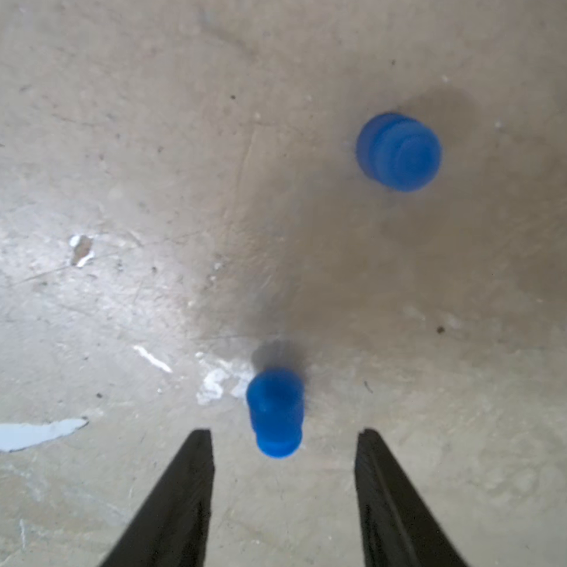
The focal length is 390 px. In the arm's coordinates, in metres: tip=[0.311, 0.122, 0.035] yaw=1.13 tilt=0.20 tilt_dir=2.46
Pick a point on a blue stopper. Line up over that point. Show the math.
Blue stopper: pixel (275, 393)
Spot straight below the gripper: (282, 411)
Offset right in the picture ≈ -0.001 m
Offset up in the picture ≈ 0.002 m
Picture right, in the arm's axes = (cos(yaw), sin(yaw)) = (cos(1.13), sin(1.13)) = (0.427, 0.904)
Picture up, in the arm's axes = (-sin(yaw), cos(yaw)) = (-0.904, 0.427)
Move = offset right * picture right + offset up * picture up = -0.001 * (0.427, 0.904) + 0.002 * (-0.904, 0.427) = (-0.002, 0.000) m
Target = tip + move = (0.311, 0.122) + (-0.002, 0.000) = (0.309, 0.122) m
Distance to move = sqrt((-0.002)^2 + 0.000^2) = 0.002 m
Lined up to begin with (within 0.02 m)? 0.002 < 0.02, so yes
